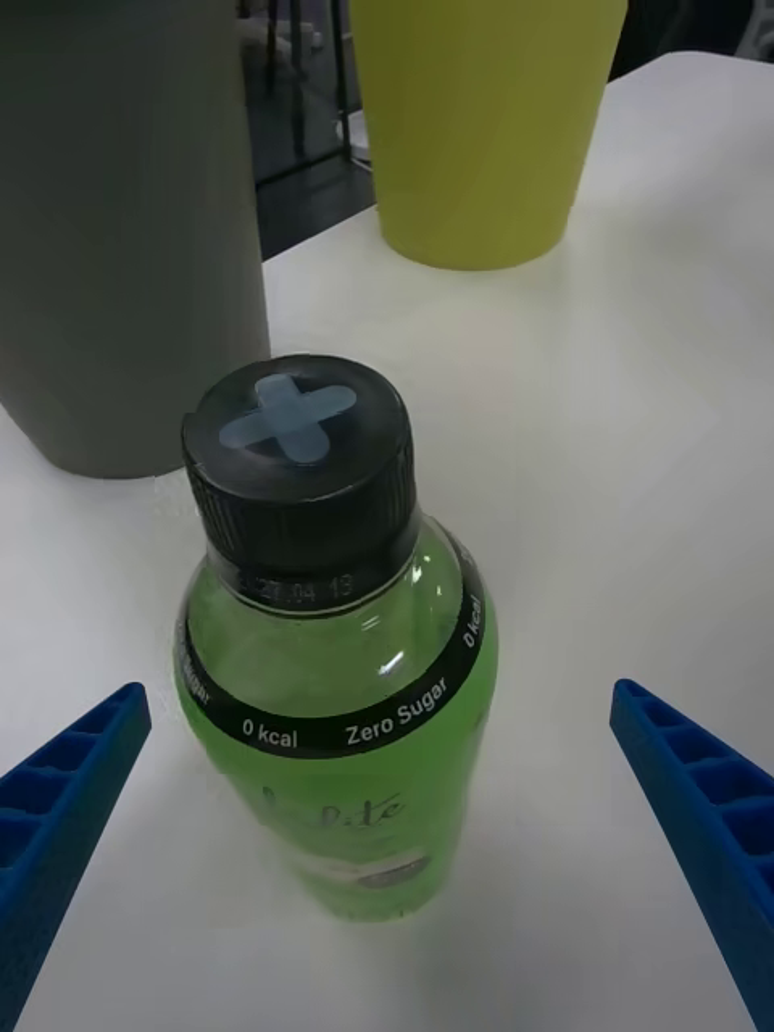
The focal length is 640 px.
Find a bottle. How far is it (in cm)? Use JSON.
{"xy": [337, 694], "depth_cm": 9.7}
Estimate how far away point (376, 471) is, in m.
0.08
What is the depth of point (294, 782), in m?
0.10
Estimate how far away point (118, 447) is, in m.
0.35
